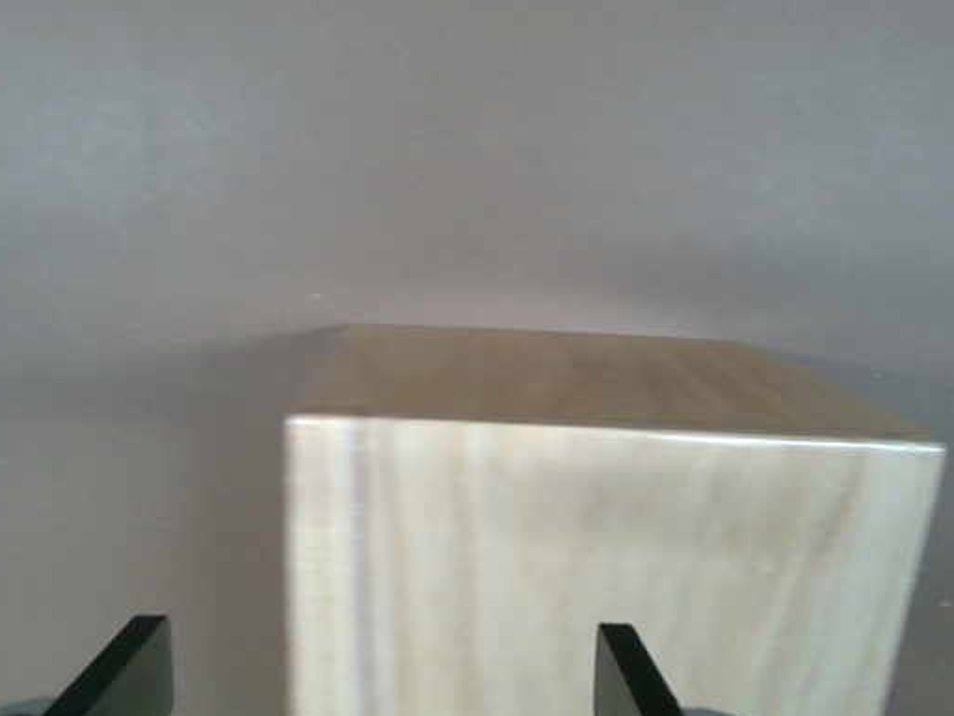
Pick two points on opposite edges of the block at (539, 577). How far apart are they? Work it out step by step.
True size: about 26.0 cm
Edge pixels: (287, 577), (914, 577)
Size in the image = 914 - 287 = 627 px
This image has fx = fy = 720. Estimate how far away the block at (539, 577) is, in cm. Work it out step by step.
Distance from the camera = focal length * true size / size in the image = 720 * 26.0 / 627 = 29.9 cm
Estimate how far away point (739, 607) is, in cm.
30.0
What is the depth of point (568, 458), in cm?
28.5
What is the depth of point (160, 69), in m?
0.443
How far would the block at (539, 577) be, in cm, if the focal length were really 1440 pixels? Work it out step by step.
Distance from the camera = focal length * true size / size in the image = 1440 * 26.0 / 627 = 59.7 cm
